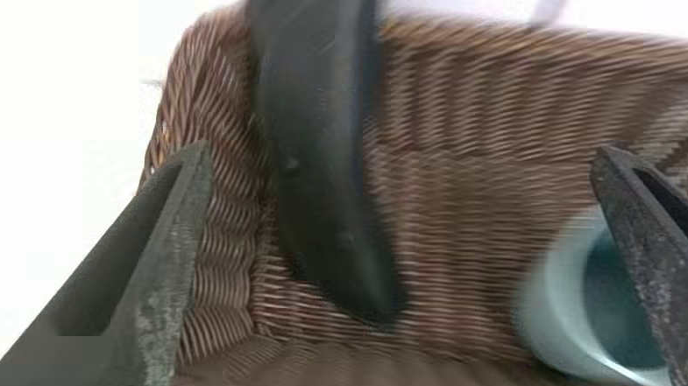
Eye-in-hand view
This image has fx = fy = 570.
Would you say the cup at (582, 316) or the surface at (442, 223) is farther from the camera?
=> the surface at (442, 223)
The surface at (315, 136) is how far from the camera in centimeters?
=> about 25.7cm
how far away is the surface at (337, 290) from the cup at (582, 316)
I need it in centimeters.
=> about 11.5cm
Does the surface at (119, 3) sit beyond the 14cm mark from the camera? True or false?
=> true
